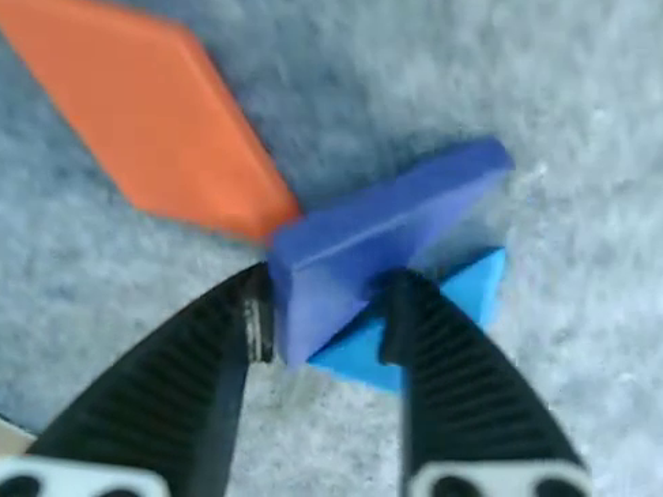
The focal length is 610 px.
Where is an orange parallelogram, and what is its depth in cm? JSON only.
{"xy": [138, 87], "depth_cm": 10.4}
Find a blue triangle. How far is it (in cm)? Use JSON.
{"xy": [350, 357], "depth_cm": 13.0}
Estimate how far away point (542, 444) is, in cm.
8.2
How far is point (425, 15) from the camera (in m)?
0.108
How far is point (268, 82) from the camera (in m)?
0.113
